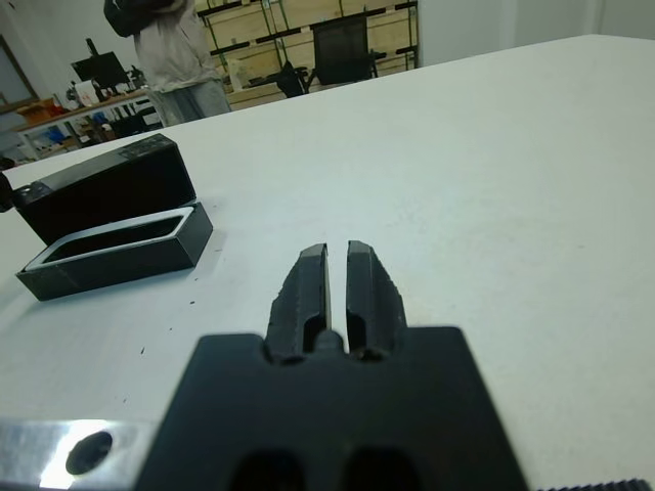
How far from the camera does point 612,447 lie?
7.8 cm

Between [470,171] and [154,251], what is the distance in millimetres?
225

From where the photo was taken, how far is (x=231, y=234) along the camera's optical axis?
21.5 centimetres

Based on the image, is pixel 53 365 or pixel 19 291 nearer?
pixel 53 365

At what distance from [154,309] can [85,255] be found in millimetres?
64

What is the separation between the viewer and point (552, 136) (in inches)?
10.25

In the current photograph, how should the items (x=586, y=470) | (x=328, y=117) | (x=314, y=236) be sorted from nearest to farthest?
(x=586, y=470), (x=314, y=236), (x=328, y=117)

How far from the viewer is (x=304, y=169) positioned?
302 millimetres

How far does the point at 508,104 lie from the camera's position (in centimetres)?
34.9

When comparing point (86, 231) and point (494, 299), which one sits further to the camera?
point (86, 231)

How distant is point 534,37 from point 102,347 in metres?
3.00

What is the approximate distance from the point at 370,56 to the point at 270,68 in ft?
2.80

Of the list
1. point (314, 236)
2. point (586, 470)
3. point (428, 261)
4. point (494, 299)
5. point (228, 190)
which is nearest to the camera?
point (586, 470)

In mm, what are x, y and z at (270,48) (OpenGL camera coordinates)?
(-545, 1733, -2447)

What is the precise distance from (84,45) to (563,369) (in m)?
4.28

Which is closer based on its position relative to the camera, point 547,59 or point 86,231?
point 86,231

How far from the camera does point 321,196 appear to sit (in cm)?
24.2

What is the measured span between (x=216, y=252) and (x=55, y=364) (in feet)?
0.32

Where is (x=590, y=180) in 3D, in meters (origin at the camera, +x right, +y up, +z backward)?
(0.161, 0.053, -0.192)

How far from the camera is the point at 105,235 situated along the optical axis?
20.0cm

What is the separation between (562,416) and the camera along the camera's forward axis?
0.09 metres

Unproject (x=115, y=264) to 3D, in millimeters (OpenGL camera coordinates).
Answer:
(-134, -1, -182)

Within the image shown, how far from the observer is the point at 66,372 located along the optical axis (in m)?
0.14
